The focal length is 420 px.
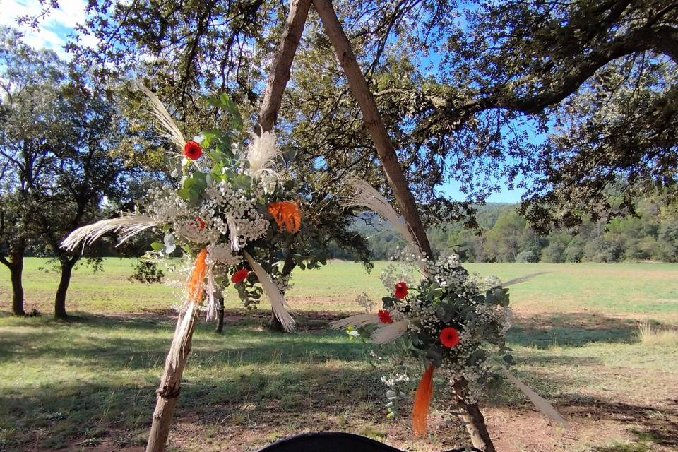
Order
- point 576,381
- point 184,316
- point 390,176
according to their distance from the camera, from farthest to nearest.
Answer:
point 576,381 → point 390,176 → point 184,316

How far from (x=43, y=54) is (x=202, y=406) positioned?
16.8 meters

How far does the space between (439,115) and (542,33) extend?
4.25ft

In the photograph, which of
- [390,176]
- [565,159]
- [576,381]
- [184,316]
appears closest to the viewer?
[184,316]

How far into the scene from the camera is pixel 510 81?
197 inches

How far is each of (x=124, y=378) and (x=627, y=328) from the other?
1891 centimetres

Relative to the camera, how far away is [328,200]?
15.7ft

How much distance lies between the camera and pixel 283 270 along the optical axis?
8.30 feet

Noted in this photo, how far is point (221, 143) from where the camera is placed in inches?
89.8

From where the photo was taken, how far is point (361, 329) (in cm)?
224

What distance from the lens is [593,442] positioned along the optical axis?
191 inches

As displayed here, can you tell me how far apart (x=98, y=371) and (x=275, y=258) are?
9020mm

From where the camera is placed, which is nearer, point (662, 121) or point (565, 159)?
point (662, 121)

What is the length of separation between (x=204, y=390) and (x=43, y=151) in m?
14.1

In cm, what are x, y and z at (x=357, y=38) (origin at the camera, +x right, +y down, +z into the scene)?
(27, -266, 602)

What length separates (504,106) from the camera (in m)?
4.70

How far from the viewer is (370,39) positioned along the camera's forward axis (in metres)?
6.09

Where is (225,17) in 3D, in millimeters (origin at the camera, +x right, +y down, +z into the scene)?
(-1426, -2625, 5336)

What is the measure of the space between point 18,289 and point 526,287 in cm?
4090

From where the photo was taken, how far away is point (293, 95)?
6.27 metres

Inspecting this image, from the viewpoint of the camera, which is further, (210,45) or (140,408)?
(140,408)

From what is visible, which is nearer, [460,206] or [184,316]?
[184,316]

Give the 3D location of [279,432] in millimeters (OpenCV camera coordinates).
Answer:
(-759, 2627, 5395)
